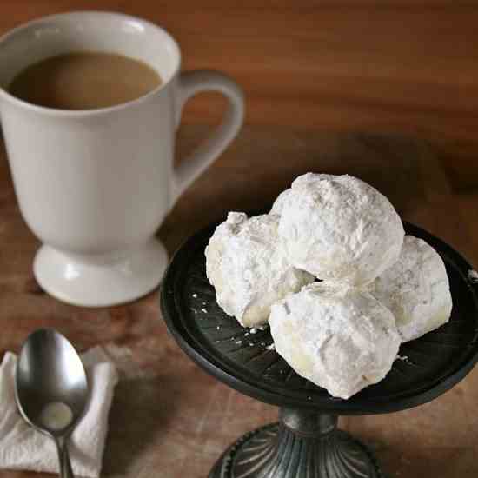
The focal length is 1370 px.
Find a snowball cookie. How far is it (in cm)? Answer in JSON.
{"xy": [335, 336], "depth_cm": 48.4}
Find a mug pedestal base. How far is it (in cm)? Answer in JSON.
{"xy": [101, 275], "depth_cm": 66.3}
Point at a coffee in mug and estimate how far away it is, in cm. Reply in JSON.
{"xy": [84, 80], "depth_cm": 63.5}
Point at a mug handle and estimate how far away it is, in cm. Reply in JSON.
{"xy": [218, 134], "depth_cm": 67.0}
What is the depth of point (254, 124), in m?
0.762
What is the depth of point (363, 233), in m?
0.487
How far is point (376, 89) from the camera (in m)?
0.737
